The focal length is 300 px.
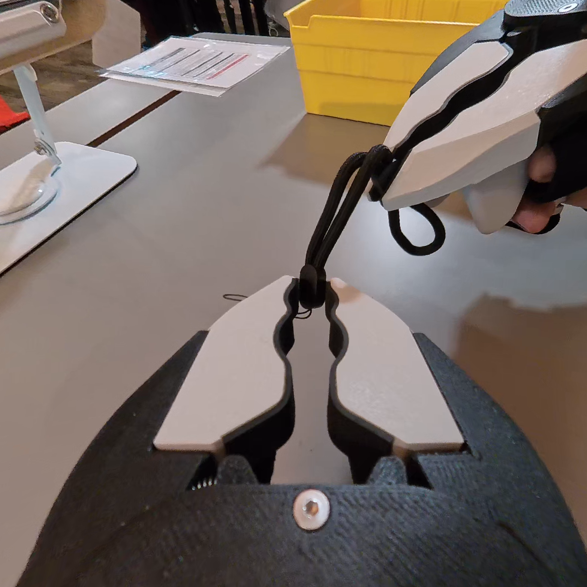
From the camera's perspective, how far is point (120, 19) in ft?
6.781

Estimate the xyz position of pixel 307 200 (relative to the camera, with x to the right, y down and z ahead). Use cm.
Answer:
(1.6, -9.3, 31.0)

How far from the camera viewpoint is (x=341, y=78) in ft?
1.177

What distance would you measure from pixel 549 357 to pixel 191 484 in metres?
0.224

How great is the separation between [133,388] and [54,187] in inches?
11.19

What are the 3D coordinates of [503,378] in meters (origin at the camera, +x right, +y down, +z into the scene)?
(0.134, 0.054, 0.179)

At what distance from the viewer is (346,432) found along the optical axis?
0.227 ft

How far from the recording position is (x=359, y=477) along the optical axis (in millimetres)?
159

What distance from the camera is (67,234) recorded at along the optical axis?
0.324 m

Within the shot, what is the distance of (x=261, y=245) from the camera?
28.0 centimetres

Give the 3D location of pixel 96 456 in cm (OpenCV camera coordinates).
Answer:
(-4.0, 3.4, 6.4)

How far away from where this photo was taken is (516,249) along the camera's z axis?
0.237 metres

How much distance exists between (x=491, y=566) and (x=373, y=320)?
65mm

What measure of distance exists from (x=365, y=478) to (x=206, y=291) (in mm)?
178

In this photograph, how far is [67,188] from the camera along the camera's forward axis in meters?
0.369

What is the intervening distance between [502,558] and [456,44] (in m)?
0.202

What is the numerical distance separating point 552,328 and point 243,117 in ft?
1.436

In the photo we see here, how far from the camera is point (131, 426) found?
6.9cm
